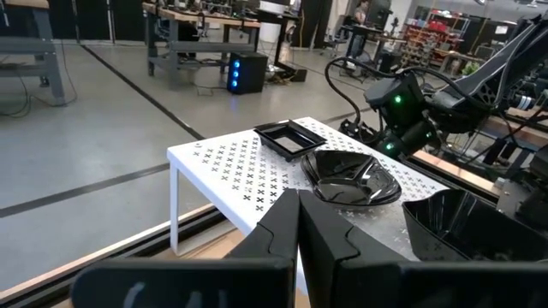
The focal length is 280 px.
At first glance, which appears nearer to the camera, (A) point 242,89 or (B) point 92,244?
(B) point 92,244

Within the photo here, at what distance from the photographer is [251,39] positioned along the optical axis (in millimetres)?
3970

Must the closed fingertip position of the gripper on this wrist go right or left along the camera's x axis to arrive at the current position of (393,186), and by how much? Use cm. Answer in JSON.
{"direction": "right", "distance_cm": 9.7}

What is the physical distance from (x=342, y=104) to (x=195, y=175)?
4.03 metres

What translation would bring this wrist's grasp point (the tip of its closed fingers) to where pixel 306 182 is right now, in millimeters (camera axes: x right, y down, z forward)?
(21, 8, 174)

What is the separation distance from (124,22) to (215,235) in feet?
17.39

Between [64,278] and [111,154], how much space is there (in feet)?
6.54

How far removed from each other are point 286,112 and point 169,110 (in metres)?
1.33

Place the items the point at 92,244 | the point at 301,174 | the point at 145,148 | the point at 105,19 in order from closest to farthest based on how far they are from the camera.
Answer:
the point at 301,174 < the point at 92,244 < the point at 145,148 < the point at 105,19

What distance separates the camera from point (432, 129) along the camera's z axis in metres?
0.43

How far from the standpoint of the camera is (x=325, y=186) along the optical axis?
0.25 meters

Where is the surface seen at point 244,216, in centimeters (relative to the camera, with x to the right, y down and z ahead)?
(-2.6, 5.0, 22.9)

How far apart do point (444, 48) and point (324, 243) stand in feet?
20.25

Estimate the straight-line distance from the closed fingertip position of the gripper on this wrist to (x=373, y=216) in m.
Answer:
0.17

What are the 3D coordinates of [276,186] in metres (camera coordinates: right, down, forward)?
(0.000, 0.029, 0.270)

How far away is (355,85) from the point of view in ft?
15.90

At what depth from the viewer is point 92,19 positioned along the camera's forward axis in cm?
420.3

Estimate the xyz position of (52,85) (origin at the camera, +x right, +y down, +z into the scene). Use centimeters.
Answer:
(-220.2, -69.2, 270.7)

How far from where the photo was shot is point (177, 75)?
3.87 metres

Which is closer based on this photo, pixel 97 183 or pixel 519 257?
pixel 519 257

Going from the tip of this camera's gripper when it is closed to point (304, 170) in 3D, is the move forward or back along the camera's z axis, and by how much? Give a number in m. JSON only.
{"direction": "forward", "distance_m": 0.154}

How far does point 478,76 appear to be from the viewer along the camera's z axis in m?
0.41

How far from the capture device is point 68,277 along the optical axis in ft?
1.00

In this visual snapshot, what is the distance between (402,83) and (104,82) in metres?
3.64

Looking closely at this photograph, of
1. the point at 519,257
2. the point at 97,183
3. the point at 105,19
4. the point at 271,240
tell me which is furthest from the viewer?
the point at 105,19

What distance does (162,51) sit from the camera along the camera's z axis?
3.87 metres

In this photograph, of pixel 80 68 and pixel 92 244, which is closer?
pixel 92 244
